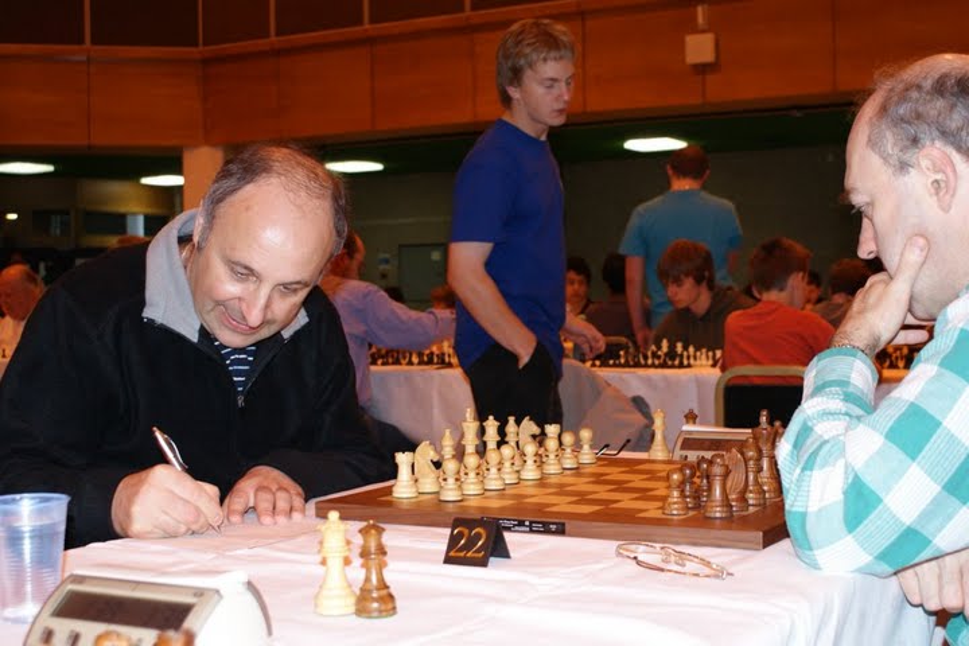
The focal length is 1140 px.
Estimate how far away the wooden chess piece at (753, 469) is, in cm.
187.2
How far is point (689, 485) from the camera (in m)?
1.770
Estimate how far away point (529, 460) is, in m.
2.186
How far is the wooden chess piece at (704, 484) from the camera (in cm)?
179.3
